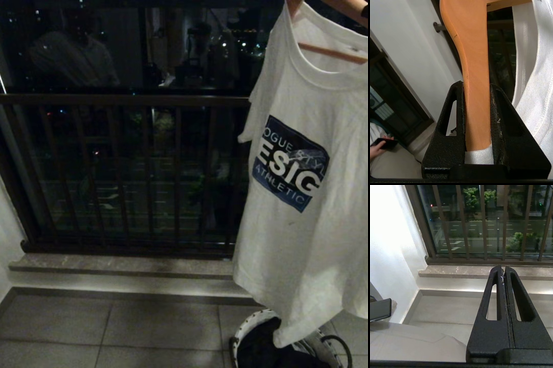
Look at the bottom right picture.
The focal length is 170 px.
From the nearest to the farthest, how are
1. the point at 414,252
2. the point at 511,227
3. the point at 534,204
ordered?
the point at 534,204 < the point at 511,227 < the point at 414,252

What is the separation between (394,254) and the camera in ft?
3.676

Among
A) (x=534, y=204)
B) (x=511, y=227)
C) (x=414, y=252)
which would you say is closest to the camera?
(x=534, y=204)

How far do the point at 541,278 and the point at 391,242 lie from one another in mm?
990

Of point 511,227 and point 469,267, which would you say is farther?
point 469,267

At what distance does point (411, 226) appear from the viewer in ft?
3.555

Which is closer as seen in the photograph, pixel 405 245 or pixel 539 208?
pixel 539 208

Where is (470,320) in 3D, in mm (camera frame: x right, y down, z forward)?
(69, 323, 1212)

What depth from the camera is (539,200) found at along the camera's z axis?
0.851 metres

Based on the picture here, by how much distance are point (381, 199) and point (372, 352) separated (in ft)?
2.714

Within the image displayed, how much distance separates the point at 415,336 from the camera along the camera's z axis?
18.19 inches

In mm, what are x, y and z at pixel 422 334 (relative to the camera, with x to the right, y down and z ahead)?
(-103, 159, 475)

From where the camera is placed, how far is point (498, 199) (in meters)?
0.900

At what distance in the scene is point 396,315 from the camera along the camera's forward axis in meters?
1.173

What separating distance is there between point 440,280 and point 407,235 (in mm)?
404

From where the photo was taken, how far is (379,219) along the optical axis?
3.244 feet

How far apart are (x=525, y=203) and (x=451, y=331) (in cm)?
94.5

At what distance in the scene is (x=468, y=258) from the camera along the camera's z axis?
1198 mm

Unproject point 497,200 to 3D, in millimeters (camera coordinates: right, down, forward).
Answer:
(202, -427, 905)

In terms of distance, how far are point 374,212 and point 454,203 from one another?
0.425 m

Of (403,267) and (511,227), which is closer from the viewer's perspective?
(511,227)

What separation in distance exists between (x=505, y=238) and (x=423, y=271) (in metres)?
0.625

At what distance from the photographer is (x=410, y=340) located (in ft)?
1.461
